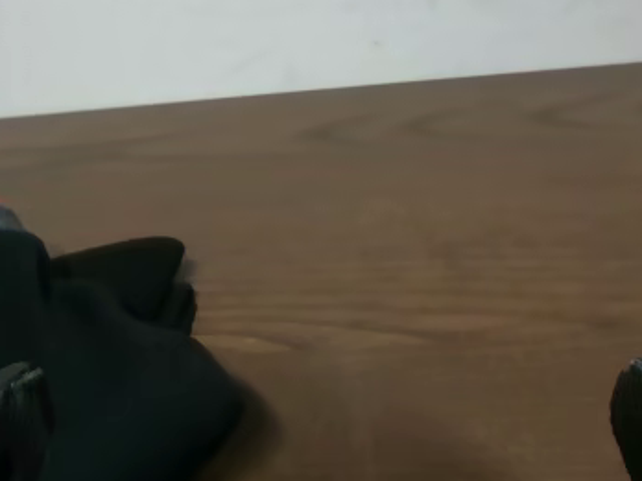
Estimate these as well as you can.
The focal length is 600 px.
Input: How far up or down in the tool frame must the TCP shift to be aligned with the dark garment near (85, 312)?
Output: 7.7 cm down.
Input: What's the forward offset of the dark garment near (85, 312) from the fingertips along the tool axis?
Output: Approximately 11.6 cm.
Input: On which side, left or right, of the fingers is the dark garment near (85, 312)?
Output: Left.
